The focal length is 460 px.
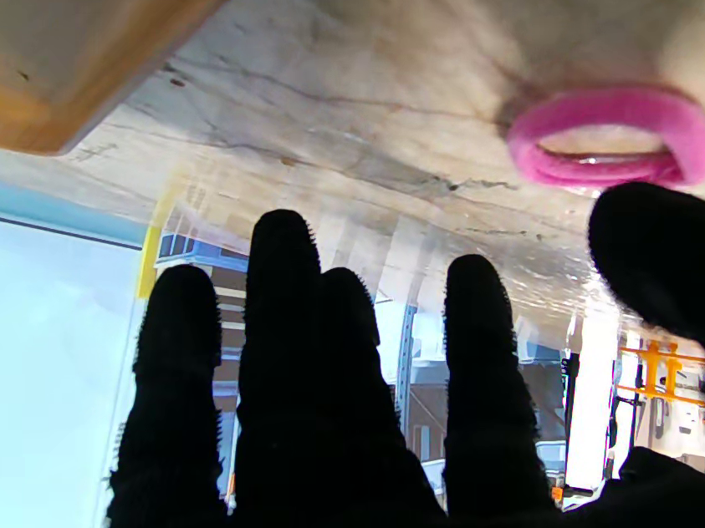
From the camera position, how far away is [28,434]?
35.3cm

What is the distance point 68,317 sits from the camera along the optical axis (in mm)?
376

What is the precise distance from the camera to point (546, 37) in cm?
7.3

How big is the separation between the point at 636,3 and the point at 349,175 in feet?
0.360

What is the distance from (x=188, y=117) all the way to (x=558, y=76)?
0.108 metres

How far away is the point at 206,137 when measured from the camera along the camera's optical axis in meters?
0.156

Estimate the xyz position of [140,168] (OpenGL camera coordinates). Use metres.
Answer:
(-0.099, 0.045, -0.218)

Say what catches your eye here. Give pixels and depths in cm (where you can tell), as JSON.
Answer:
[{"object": "band", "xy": [613, 134]}, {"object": "tray", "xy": [14, 49], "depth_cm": 10.4}]

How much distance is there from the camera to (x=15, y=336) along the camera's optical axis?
0.352 metres

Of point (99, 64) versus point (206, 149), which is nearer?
point (99, 64)

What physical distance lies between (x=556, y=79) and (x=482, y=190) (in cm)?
6.7

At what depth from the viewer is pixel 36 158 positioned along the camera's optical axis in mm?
248

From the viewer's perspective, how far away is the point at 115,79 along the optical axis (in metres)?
0.107

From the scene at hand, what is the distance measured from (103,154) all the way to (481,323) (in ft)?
0.595

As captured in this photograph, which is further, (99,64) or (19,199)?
(19,199)

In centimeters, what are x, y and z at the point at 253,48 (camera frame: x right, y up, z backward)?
(-2.1, 4.6, -9.6)

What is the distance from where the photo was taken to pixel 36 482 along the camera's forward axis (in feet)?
1.162

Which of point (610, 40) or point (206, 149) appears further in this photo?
point (206, 149)
